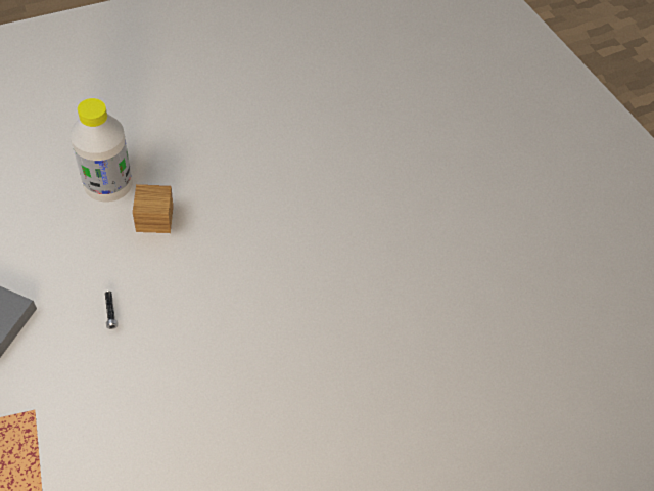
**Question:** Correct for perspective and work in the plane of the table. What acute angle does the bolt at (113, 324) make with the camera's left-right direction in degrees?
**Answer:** 75 degrees.

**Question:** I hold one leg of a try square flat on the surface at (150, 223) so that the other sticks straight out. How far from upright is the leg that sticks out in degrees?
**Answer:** 90 degrees.

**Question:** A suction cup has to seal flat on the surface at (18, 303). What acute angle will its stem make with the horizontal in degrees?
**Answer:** 90 degrees.

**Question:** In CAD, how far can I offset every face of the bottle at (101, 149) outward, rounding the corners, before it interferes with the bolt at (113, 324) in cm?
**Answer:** 12.9 cm.

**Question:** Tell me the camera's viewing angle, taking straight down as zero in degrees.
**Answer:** 34 degrees.

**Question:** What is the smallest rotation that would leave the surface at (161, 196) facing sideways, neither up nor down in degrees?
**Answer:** 90 degrees.

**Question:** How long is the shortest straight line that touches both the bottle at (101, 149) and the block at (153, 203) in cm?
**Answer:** 2.3 cm.

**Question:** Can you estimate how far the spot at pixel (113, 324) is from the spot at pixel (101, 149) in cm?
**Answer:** 19.3 cm.

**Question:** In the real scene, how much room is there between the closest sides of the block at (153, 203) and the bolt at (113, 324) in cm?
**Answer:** 8.7 cm.

